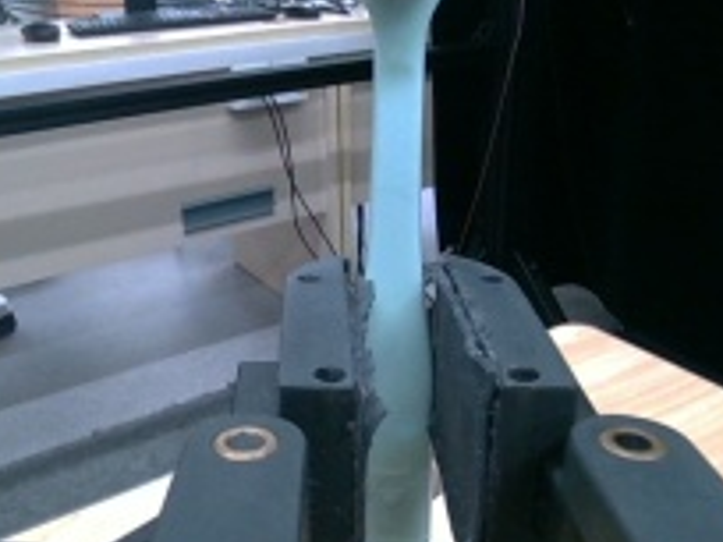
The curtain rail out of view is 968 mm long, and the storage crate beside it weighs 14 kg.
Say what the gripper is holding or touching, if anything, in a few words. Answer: a long pale blue-green handle
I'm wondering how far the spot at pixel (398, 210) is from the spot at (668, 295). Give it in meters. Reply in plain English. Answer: Roughly 1.51 m in a straight line.
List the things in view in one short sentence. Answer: In view are a dark gripper, a pale blue-green handled object, a desk with a keyboard and mouse, some thin cables, and a light wooden surface.
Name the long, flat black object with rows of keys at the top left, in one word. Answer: Keyboard
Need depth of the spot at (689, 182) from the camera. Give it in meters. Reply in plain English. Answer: Looks like 1.39 m.
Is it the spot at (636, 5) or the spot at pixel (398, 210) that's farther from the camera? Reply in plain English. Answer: The spot at (636, 5) is more distant.
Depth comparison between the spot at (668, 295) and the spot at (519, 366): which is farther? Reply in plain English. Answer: The spot at (668, 295) is further.
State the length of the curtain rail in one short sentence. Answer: The curtain rail is 968 mm long.
